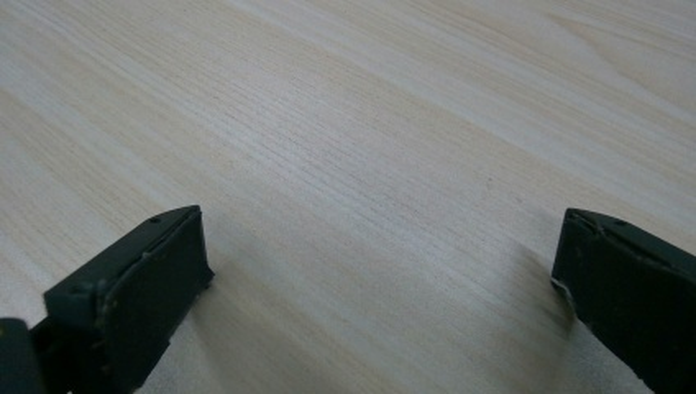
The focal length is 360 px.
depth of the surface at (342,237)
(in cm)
Around 11.0 cm

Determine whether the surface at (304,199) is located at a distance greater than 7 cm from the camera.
Yes

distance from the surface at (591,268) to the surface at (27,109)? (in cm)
Around 18.7 cm

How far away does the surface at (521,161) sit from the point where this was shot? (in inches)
Around 4.8 in

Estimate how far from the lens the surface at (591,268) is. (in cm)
Around 7.5 cm

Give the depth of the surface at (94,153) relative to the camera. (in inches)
Around 4.9 in

